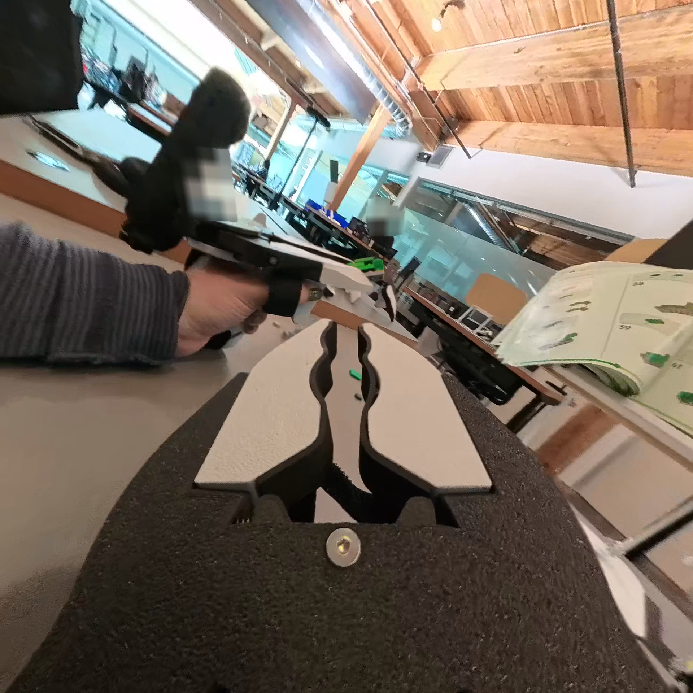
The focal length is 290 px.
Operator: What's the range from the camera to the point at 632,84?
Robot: I'd say 111.2 inches.
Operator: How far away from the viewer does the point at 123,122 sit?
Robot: The point at 123,122 sits about 38.8 inches away.
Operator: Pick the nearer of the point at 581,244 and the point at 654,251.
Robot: It's the point at 654,251.
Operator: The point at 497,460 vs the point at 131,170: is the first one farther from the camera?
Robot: no
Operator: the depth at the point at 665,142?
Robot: About 118.0 inches.
